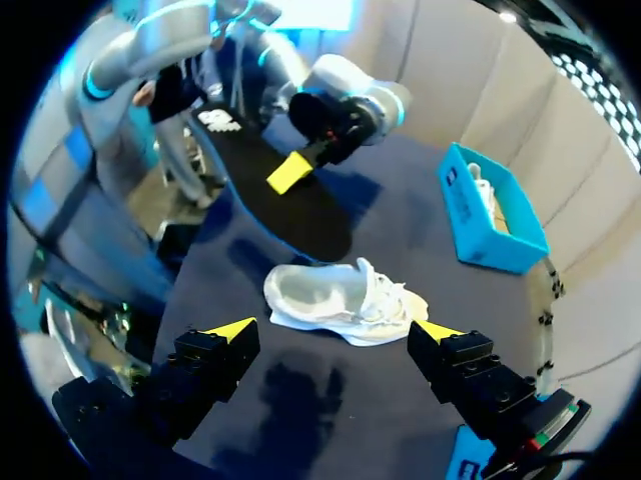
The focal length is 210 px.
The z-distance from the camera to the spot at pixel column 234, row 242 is 42.5 centimetres.
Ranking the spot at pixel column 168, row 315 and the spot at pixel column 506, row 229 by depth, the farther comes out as the spot at pixel column 506, row 229.
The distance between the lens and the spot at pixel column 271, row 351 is 32.4 centimetres.
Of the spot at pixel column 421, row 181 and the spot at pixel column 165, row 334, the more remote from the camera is the spot at pixel column 421, row 181.
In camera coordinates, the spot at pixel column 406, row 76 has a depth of 121.5 centimetres.
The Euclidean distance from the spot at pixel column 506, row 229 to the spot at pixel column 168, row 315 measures 101.0 centimetres.
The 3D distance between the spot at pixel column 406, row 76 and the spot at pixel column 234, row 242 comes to 175.9 centimetres.
